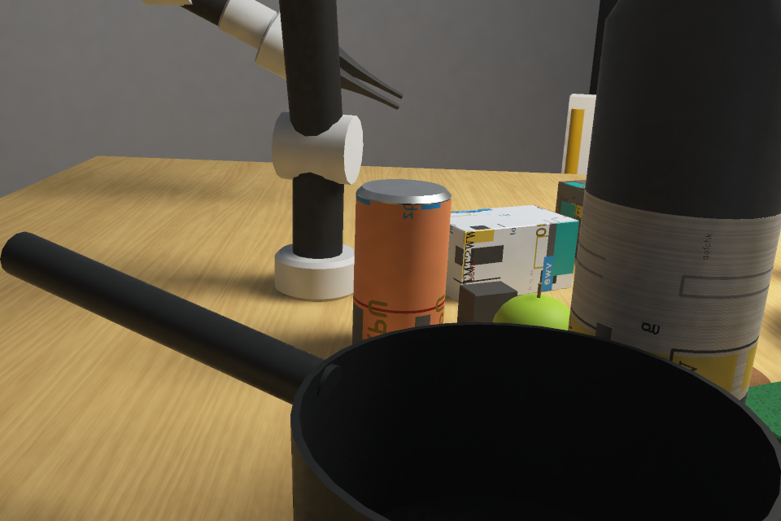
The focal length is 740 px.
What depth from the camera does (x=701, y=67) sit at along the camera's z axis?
290 mm

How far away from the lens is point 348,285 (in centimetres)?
63.8

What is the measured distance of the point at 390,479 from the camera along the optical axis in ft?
1.143

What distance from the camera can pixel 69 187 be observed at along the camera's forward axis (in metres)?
1.020

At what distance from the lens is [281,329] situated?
571 mm

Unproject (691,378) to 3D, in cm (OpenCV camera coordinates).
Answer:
(12.3, 4.8, 30.1)

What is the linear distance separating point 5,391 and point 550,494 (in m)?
0.335

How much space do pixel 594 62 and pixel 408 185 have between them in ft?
15.419

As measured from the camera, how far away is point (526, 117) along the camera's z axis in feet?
15.245

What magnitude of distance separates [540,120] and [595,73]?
0.524 meters

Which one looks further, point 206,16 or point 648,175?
point 206,16

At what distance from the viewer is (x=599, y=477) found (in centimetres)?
34.4

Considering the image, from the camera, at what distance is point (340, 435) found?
0.314m

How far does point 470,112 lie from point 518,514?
13.662ft

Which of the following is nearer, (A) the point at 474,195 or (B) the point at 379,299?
(B) the point at 379,299

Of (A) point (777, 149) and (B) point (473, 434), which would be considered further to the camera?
(B) point (473, 434)

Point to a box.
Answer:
(511, 249)

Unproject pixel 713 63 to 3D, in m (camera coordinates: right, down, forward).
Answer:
(0.127, -0.077, 0.289)
